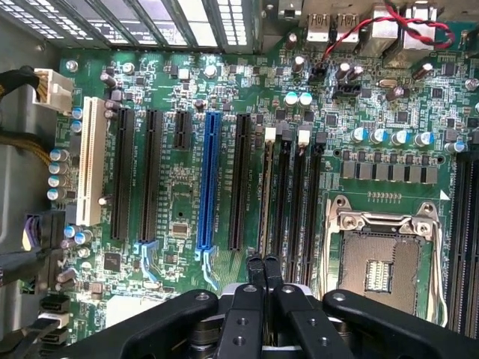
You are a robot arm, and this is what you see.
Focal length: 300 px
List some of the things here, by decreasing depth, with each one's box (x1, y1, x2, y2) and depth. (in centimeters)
1. cylindrical capacitor: [57, 268, 76, 283], 20.4 cm
2. cylindrical capacitor: [47, 188, 67, 201], 20.3 cm
3. cylindrical capacitor: [49, 149, 69, 162], 20.1 cm
4. cylindrical capacitor: [48, 175, 67, 188], 20.1 cm
5. cylindrical capacitor: [49, 162, 68, 174], 20.1 cm
6. black PCIe slot: [111, 108, 135, 240], 19.8 cm
7. cylindrical capacitor: [100, 73, 117, 88], 19.8 cm
8. black PCIe slot: [138, 110, 163, 243], 19.5 cm
9. black PCIe slot: [229, 114, 251, 251], 19.4 cm
10. white PCI slot: [76, 96, 108, 226], 19.2 cm
11. white power connector: [32, 68, 74, 114], 19.0 cm
12. cylindrical capacitor: [284, 92, 298, 107], 18.9 cm
13. cylindrical capacitor: [350, 127, 367, 143], 18.6 cm
14. cylindrical capacitor: [292, 56, 305, 73], 18.5 cm
15. cylindrical capacitor: [370, 129, 387, 144], 18.5 cm
16. cylindrical capacitor: [285, 33, 298, 51], 18.4 cm
17. cylindrical capacitor: [391, 130, 409, 146], 18.4 cm
18. cylindrical capacitor: [412, 63, 433, 80], 18.3 cm
19. cylindrical capacitor: [414, 132, 434, 147], 18.2 cm
20. cylindrical capacitor: [335, 63, 351, 80], 18.2 cm

